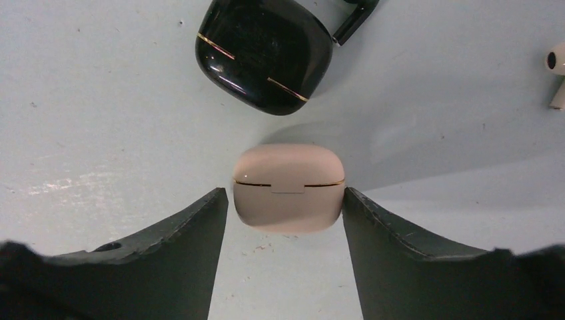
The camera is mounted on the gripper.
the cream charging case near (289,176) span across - 5.2 centimetres.
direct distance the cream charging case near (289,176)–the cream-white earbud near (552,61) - 12.7 centimetres.
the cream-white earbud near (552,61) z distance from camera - 12.6 centimetres.
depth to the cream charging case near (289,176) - 13.0 centimetres.
